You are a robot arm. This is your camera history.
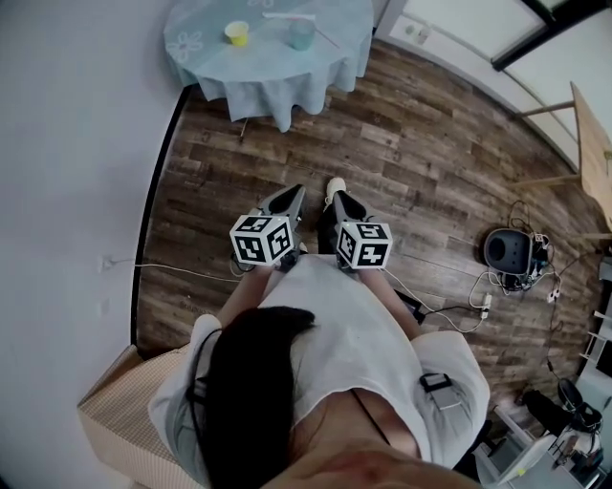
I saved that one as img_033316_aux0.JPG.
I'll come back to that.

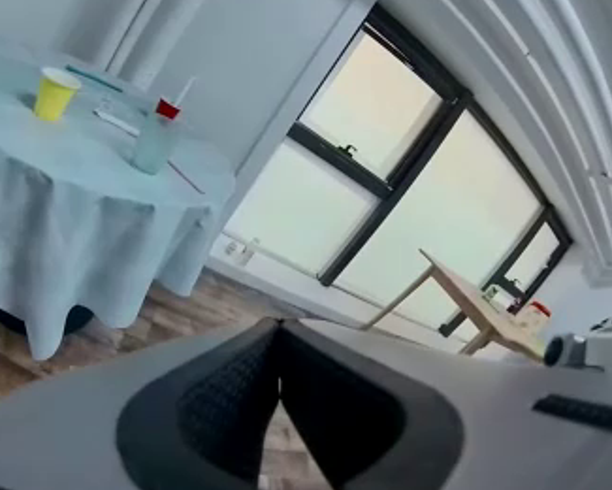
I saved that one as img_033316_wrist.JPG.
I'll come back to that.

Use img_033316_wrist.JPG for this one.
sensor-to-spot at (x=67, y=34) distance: 73.0 centimeters
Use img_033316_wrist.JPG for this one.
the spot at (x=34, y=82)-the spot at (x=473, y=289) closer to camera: the spot at (x=34, y=82)
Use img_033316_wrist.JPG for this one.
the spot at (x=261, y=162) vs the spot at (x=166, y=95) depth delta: 28.5 centimeters
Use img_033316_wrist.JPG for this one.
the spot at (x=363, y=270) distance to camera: 225.2 centimeters
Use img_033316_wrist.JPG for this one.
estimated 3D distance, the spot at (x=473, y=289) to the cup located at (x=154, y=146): 213.7 centimeters
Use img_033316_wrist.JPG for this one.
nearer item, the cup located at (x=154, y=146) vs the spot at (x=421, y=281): the cup located at (x=154, y=146)
